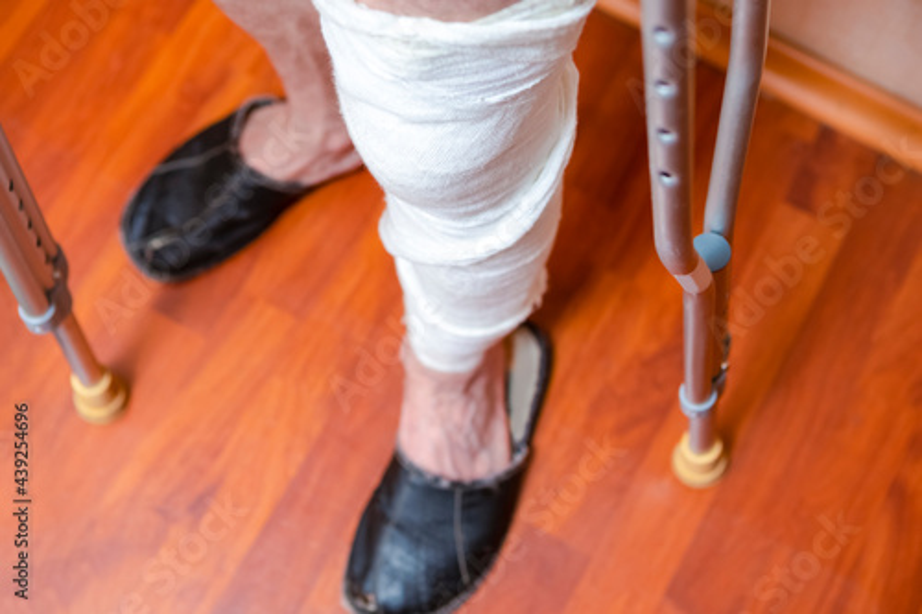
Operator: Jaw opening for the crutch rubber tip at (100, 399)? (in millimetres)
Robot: I'd put it at 44 mm.
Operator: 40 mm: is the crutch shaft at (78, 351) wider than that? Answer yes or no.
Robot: No
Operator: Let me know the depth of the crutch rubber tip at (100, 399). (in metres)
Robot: Depth: 1.495 m.
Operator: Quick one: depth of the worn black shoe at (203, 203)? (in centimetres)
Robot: Looks like 155.2 cm.
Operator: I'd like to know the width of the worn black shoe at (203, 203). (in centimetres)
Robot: Approximately 10.0 cm.
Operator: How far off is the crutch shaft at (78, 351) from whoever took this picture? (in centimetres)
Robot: About 144.2 cm.
